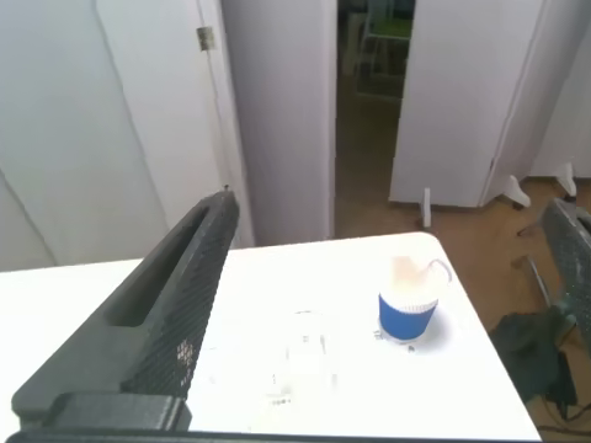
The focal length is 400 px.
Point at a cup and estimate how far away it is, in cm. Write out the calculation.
Pixel: (418, 282)
Edges: (395, 337), (423, 266)
Size in the image = sqrt((423 - 395)^2 + (337 - 266)^2) = 76 px
Real size ≈ 9.1 cm
Depth = focal length * real size / size in the image = 400 * 9.1 / 76 = 47.9 cm
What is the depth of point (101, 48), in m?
0.994
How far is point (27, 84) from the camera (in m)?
1.013
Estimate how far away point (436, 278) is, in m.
0.448
